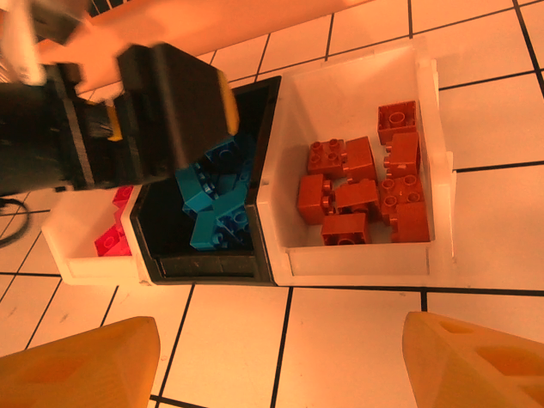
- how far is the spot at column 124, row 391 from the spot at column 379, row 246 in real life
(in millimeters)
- about 176 mm
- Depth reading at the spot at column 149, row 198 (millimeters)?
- about 293 mm
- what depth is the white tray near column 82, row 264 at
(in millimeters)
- about 331 mm
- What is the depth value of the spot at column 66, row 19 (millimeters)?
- about 183 mm
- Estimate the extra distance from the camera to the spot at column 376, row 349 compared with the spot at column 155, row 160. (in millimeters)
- about 59 mm
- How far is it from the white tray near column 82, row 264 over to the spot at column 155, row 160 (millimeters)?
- about 224 mm
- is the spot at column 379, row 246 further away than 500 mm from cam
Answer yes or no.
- no
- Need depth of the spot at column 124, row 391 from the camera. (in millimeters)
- about 74 mm
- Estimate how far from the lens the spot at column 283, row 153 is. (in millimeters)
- about 258 mm
